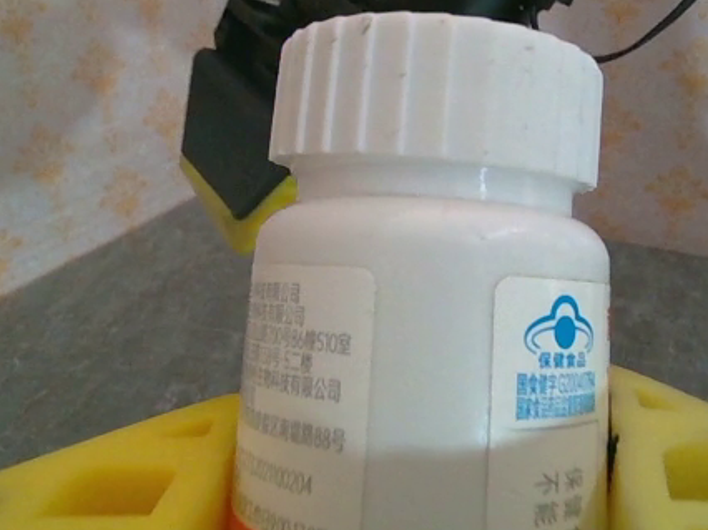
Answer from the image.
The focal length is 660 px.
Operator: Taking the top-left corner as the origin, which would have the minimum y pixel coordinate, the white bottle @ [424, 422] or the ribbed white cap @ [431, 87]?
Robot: The ribbed white cap.
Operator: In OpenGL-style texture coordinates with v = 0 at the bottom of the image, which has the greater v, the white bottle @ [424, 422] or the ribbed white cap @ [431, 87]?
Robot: The ribbed white cap.
